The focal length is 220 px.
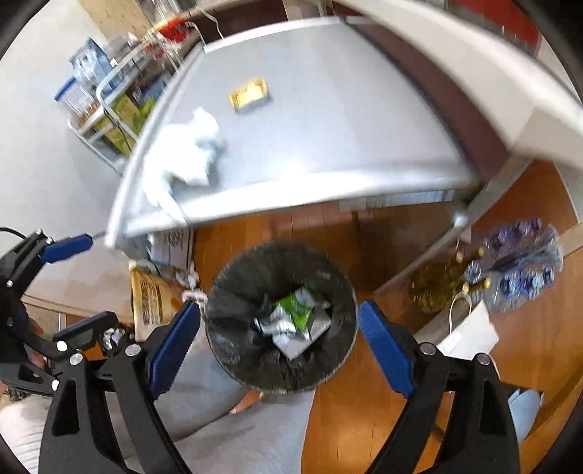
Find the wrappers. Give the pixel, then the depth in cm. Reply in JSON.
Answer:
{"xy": [295, 321], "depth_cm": 46.7}

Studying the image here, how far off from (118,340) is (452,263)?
1203 mm

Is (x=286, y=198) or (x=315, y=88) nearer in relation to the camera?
(x=286, y=198)

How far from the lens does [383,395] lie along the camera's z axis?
2.109 feet

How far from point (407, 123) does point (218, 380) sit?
0.479 m

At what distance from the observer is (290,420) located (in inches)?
12.03

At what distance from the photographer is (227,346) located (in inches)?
14.79

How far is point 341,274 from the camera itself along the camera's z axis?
359 mm

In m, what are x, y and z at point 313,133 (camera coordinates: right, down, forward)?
(0.031, -0.108, 0.199)

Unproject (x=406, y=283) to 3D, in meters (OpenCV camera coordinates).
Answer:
(0.486, 0.149, 0.763)

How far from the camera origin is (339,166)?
0.585ft

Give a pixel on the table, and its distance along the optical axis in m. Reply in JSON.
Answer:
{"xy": [346, 109], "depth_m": 0.201}

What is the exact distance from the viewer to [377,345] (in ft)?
0.279

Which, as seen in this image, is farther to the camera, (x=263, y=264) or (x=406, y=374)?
(x=263, y=264)

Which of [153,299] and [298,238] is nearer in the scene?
[153,299]

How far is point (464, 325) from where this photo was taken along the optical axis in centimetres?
44.7

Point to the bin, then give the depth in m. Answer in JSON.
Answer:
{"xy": [233, 288], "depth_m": 0.441}

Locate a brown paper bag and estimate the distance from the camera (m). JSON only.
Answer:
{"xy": [153, 292], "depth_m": 0.721}

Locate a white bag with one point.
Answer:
[470, 328]

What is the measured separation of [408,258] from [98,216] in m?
0.868

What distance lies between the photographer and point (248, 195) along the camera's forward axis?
18.3 cm

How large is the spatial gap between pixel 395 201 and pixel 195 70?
476 mm
